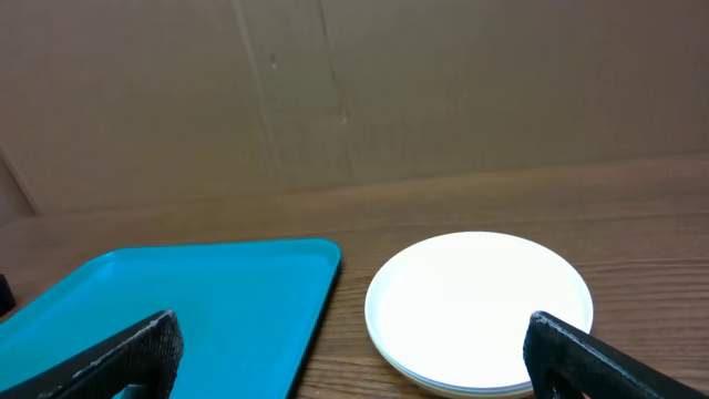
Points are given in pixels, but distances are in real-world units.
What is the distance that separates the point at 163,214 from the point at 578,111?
2.490 ft

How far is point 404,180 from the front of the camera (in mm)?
626

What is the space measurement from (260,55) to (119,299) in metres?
0.424

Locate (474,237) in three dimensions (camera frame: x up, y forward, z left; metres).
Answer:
(-0.041, 0.372, -0.128)

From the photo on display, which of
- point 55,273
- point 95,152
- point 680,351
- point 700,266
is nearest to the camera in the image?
point 680,351

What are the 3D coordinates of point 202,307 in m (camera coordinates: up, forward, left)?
(-0.127, 0.414, 0.173)

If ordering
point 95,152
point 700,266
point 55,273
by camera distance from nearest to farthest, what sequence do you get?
point 700,266 → point 55,273 → point 95,152

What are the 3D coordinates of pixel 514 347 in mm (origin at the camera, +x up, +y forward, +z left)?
(-118, 282, -129)

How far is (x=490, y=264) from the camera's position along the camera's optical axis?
0.355 m

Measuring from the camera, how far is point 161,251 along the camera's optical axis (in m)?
0.538

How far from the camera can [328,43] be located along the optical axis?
1.875ft

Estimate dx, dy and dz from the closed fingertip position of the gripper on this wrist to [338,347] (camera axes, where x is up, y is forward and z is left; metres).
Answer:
(-0.101, 0.232, 0.012)

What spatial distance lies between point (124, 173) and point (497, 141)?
29.47 inches

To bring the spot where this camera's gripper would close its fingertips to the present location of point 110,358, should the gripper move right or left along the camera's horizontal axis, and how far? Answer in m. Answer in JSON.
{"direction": "left", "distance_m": 0.046}

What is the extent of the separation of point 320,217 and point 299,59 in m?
0.263

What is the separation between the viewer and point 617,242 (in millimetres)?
375

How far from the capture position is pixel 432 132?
59.4 cm

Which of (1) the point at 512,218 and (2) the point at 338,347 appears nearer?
(2) the point at 338,347

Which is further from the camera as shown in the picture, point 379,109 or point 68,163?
point 68,163

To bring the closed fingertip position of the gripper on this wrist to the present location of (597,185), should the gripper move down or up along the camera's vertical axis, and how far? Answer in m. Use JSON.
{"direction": "up", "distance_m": 0.052}

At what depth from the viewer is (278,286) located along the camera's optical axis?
421mm

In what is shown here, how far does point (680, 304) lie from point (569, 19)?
388 millimetres

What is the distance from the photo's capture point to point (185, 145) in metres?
0.706

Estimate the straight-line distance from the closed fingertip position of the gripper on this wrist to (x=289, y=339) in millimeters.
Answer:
274

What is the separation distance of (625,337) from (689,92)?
424 millimetres

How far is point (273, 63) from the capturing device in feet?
1.979
